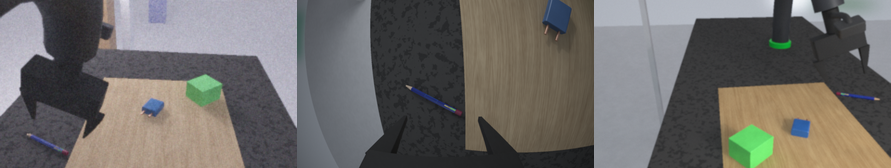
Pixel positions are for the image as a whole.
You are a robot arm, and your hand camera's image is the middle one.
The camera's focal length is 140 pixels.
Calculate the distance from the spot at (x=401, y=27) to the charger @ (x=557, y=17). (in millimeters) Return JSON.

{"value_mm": 245}

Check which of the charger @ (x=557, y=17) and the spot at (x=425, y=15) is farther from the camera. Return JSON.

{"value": "spot at (x=425, y=15)"}

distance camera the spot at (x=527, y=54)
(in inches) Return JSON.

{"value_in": 6.6}

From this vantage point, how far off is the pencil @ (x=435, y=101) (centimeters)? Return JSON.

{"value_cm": 22.2}

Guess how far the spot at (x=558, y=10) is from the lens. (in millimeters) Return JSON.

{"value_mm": 121}

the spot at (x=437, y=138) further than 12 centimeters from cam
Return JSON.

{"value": true}

